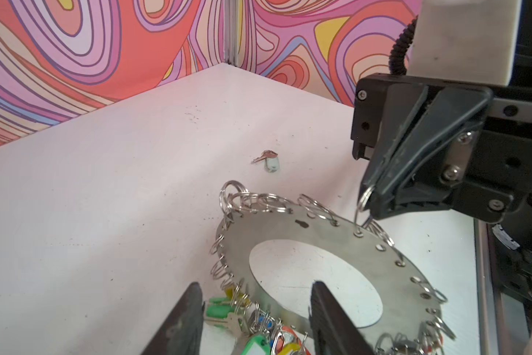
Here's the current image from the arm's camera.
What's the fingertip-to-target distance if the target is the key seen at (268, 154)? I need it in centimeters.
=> ~37.0 cm
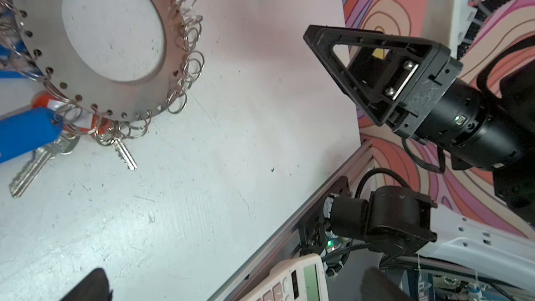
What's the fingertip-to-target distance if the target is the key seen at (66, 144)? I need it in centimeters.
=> ~15.6 cm
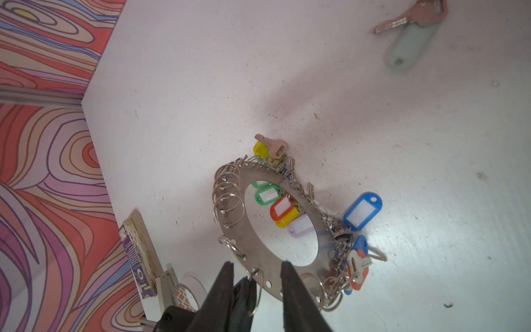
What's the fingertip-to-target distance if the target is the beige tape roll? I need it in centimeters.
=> ~38.7 cm
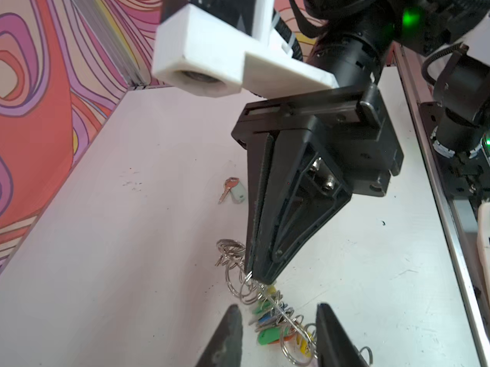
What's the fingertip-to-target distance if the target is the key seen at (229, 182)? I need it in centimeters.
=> ~38.8 cm
